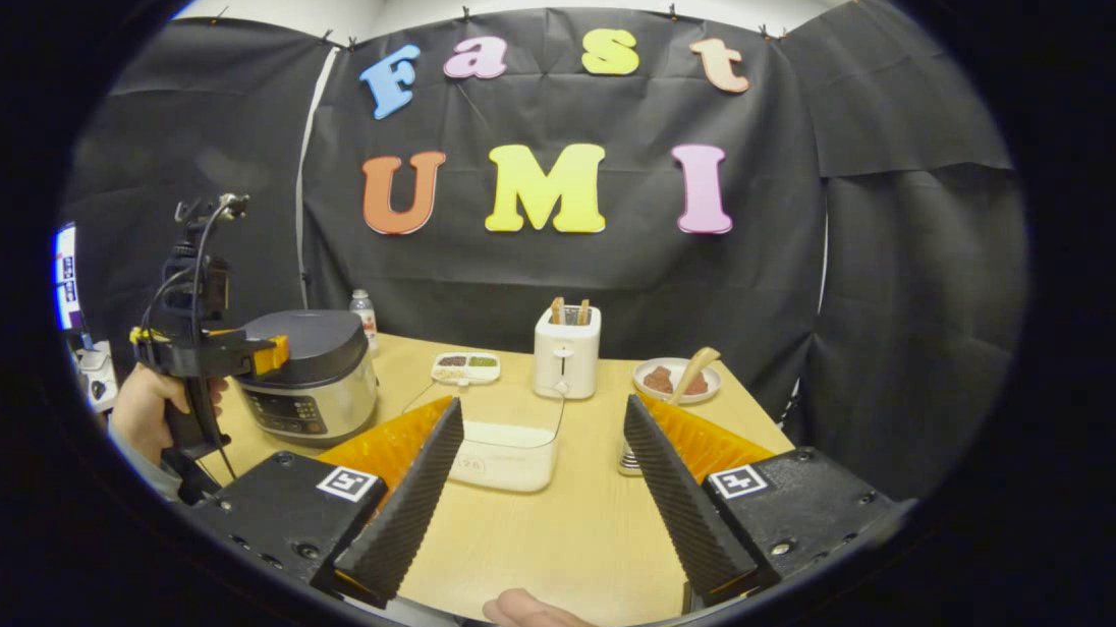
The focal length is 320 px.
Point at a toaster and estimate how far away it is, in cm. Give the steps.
Location: (567, 342)
Edges: (535, 350), (598, 353)
Span in pixels = sqrt((598 - 535)^2 + (353 - 350)^2) = 63 px
Physical span ≈ 12.3 cm
Depth = focal length * physical span / span in pixels = 320 * 12.3 / 63 = 62.5 cm
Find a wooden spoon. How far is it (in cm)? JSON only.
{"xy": [708, 355], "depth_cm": 41.7}
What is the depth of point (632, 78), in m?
0.879
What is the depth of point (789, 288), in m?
0.813
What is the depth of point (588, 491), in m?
0.346
